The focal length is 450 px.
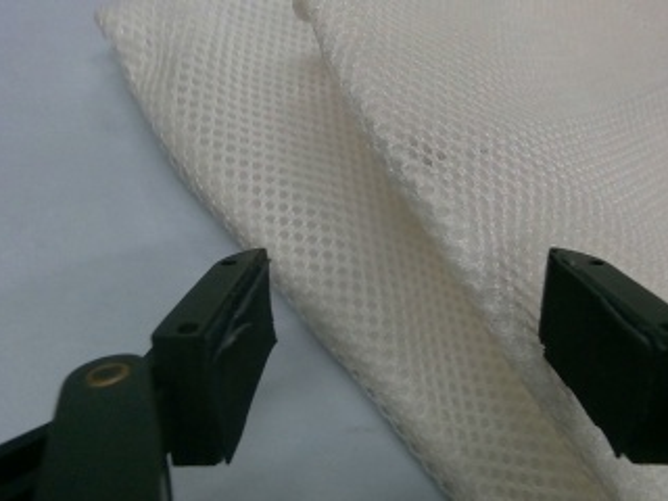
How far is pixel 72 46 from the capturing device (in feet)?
0.566

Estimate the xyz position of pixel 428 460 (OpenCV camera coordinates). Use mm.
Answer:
(24, 52, 111)

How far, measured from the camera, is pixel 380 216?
0.139 meters

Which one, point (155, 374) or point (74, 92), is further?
point (74, 92)

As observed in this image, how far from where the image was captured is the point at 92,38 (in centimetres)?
17.5

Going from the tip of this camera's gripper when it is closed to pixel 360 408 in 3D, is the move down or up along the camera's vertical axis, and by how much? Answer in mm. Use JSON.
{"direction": "down", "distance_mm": 41}

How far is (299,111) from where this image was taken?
0.525 ft

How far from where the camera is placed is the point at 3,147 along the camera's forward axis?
15.3 centimetres

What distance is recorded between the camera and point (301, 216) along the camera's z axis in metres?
0.133

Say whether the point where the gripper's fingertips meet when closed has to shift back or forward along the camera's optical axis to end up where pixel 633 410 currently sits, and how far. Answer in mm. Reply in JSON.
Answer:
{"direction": "back", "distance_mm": 46}

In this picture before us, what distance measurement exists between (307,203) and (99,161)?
0.247ft

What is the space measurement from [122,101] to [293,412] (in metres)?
0.124

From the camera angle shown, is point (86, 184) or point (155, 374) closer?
point (155, 374)

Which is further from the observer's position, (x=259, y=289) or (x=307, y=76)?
(x=307, y=76)

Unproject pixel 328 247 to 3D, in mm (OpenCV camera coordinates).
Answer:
(-1, -1, 129)

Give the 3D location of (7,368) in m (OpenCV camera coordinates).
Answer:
(-0.089, 0.032, 0.129)

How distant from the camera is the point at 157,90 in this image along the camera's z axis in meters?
0.151

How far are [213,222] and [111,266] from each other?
0.034m

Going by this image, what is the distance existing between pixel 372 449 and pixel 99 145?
13.4 centimetres

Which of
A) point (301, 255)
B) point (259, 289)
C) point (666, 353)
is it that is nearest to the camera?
point (666, 353)

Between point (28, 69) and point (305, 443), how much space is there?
160 mm

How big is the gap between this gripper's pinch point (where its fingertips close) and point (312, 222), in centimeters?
3.4

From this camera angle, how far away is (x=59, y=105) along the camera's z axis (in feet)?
0.534

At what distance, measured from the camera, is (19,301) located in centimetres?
13.6

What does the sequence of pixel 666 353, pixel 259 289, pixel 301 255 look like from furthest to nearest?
pixel 301 255 > pixel 259 289 > pixel 666 353

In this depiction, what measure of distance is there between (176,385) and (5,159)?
0.126 meters

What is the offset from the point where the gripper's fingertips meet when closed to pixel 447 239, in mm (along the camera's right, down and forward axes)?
(12, -10, 0)
